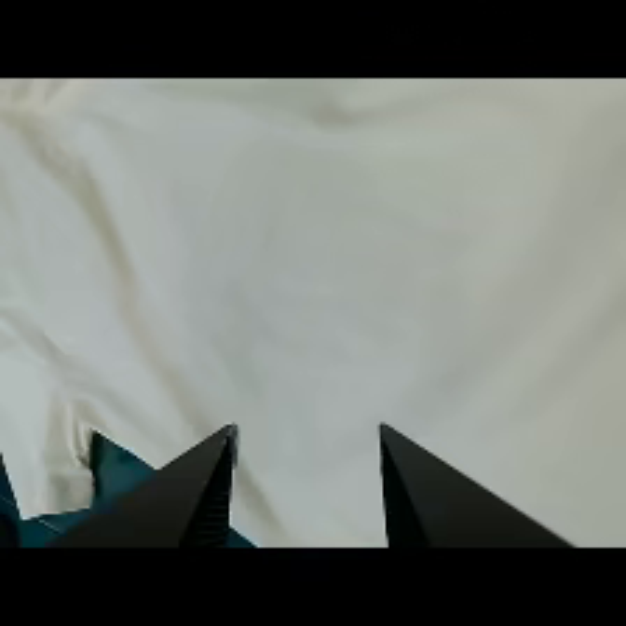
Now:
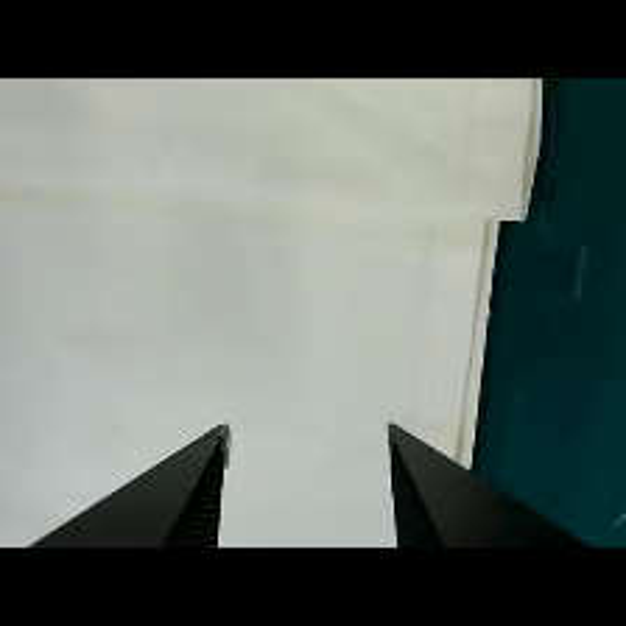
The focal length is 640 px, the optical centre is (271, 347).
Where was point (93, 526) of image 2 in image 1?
on the gripper
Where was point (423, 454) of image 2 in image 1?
on the gripper
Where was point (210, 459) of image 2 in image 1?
on the gripper
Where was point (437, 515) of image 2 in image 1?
on the gripper
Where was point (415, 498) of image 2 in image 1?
on the gripper
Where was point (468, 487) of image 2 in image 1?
on the gripper
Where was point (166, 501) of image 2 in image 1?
on the gripper
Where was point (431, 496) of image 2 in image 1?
on the gripper
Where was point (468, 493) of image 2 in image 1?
on the gripper
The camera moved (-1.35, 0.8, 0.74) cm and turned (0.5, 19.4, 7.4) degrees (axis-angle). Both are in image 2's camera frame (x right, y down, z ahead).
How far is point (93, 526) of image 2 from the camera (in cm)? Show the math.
Same point in image 1: it moves with the camera, so can't triangulate
Depth by eye ~ 11.1 cm
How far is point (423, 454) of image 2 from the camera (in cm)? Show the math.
Same point in image 1: it moves with the camera, so can't triangulate
Depth by eye ~ 14.4 cm
